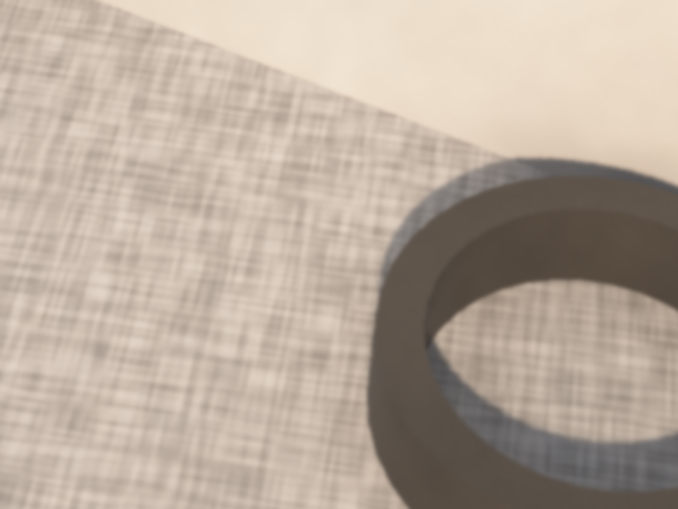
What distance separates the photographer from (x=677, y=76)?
1.391 ft

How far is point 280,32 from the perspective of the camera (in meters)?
0.473

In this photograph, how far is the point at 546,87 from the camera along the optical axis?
444 mm

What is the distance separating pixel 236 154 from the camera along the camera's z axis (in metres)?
0.460

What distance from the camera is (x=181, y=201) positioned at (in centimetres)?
44.9
